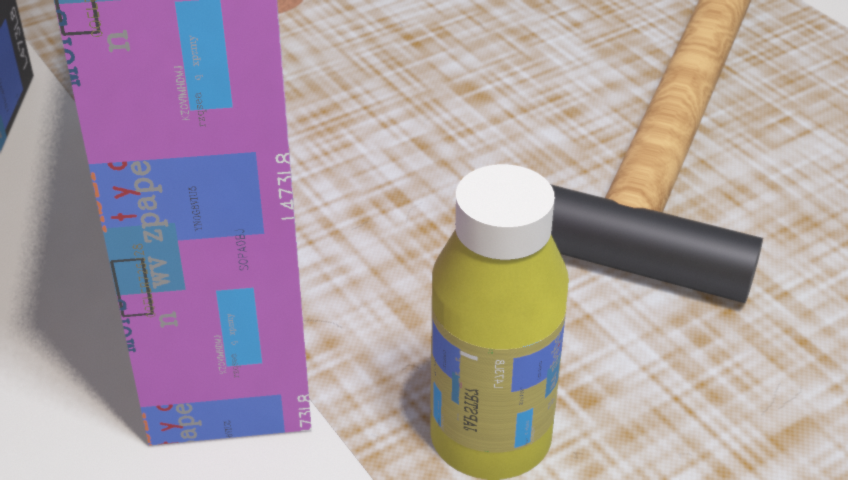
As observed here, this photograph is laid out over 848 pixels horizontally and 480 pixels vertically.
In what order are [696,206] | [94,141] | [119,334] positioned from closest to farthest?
[94,141] → [119,334] → [696,206]

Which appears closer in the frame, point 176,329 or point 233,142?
point 233,142

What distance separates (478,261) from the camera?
15.62 inches

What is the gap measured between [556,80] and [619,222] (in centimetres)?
13.9

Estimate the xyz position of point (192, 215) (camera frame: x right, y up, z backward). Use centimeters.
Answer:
(-7.1, 0.7, -39.5)

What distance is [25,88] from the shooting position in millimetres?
624

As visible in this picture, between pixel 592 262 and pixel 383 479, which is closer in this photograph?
pixel 383 479

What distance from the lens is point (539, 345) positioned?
0.412 m

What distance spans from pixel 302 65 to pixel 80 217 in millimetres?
146

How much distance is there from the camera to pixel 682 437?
46.7cm

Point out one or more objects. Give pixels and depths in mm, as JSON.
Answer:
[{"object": "bottle", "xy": [497, 326], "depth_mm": 402}]

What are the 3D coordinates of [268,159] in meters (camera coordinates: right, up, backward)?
(-0.046, 0.024, -0.385)

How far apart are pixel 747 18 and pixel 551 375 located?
0.323 metres

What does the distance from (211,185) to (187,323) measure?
59mm

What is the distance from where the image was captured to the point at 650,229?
0.514m

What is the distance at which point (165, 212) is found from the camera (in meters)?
0.393

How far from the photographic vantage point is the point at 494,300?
399 mm

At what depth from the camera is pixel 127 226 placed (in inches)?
15.54
